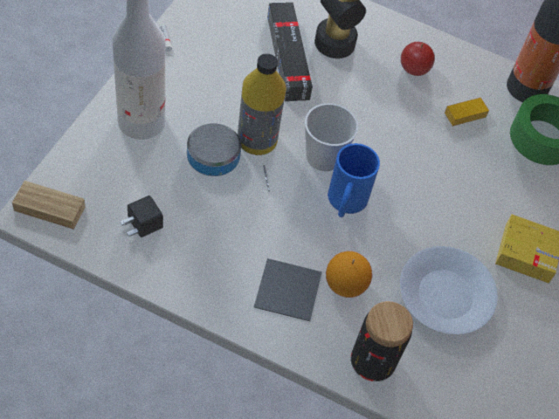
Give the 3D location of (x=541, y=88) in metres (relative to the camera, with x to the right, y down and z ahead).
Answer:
(0.451, -0.208, 1.588)

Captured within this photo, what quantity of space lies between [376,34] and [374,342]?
675 mm

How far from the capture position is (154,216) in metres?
1.37

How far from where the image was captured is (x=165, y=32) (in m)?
1.61

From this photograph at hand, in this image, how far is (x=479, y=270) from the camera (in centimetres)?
140.3

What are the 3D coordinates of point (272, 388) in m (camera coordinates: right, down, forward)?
(-0.016, 0.440, 2.299)

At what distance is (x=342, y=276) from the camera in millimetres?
1327

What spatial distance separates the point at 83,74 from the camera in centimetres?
278.4

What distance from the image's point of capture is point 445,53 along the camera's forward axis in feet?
5.47

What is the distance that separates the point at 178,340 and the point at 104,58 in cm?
95.9

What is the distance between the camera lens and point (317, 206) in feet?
4.78

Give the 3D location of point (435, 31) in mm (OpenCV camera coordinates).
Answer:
(285, -325, 1696)

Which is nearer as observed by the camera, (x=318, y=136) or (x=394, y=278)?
(x=394, y=278)

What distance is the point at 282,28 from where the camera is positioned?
1610 millimetres

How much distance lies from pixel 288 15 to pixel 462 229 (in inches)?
19.28

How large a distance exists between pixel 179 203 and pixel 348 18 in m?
0.43

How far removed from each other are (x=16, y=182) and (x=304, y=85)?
126.6 centimetres

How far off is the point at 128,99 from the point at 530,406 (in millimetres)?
741

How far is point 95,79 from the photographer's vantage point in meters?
2.78
